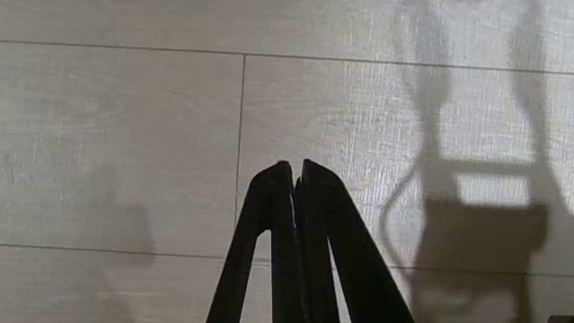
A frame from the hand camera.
Input: Can you tell how far the spot at pixel (287, 139) is from the camera?
[a] 56.4 cm [b] 31.1 cm
Output: a
Input: Measure how far the spot at pixel (128, 39) and the spot at pixel (440, 34) are from each other.
[a] 19.6 cm [b] 29.5 cm [c] 66.4 cm [d] 44.2 cm
Output: b
Input: Camera distance of the spot at pixel (132, 74)?
[a] 55.5 cm [b] 39.4 cm
Output: a
Input: So how far away from us is the spot at pixel (463, 63) in this picture?
[a] 112.2 cm [b] 57.6 cm
Output: b
Input: Let me know the depth of the spot at pixel (203, 80).
[a] 56.0 cm [b] 92.1 cm
Output: a
Input: So how far away from us is the spot at pixel (555, 76) in this picture?
[a] 120.0 cm [b] 28.2 cm [c] 58.2 cm [d] 247.6 cm
Output: c
